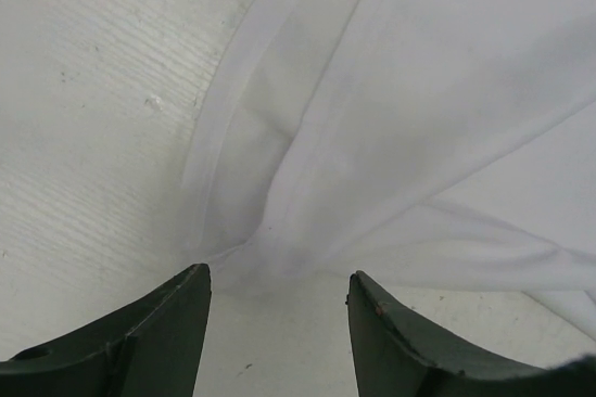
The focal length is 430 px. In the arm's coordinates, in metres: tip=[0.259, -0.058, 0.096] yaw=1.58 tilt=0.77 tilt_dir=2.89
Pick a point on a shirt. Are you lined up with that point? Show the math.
Shirt: pixel (273, 234)
Where the gripper would land if lowered vertically: (247, 237)
Offset right in the image ≈ 0.014 m
Offset up in the image ≈ 0.001 m
Image right, in the arm's axes = (cos(yaw), sin(yaw)) = (cos(1.58), sin(1.58)) = (-0.009, 1.000)
Image up, in the arm's axes = (-sin(yaw), cos(yaw)) = (-1.000, -0.009)
Move = offset right × image right + offset up × image up = 0.014 × (-0.009, 1.000) + 0.001 × (-1.000, -0.009) = (-0.001, 0.014) m
Target = tip + move = (0.259, -0.058) + (-0.001, 0.014) = (0.258, -0.044) m
Length of the move = √((-0.001)² + 0.014²) = 0.014 m
Lined up (within 0.02 m)? 0.014 < 0.02, so yes
